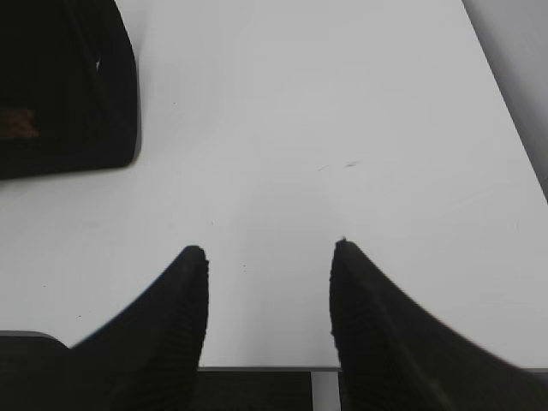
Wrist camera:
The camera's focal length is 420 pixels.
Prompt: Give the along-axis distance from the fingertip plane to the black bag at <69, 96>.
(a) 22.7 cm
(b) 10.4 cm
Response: a

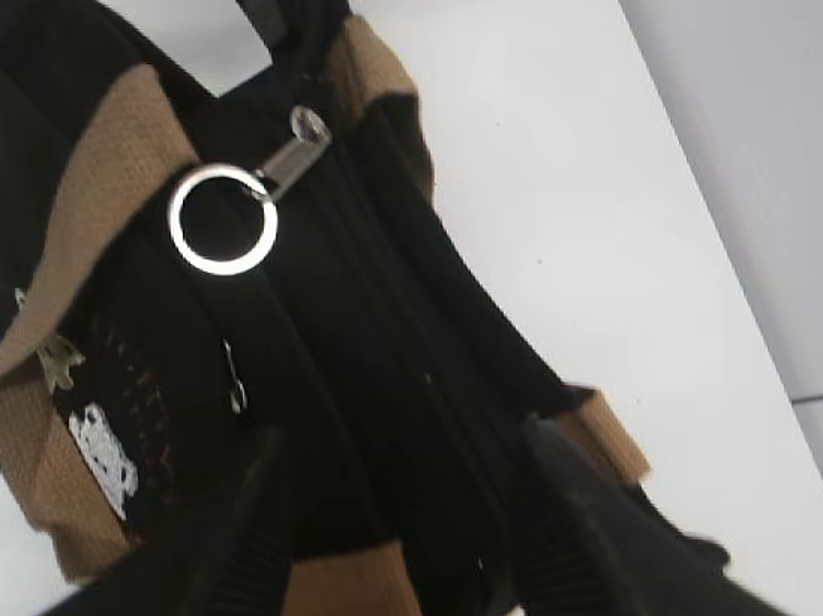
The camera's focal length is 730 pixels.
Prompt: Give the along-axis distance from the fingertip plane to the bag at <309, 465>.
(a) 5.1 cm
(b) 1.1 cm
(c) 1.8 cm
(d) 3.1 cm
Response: a

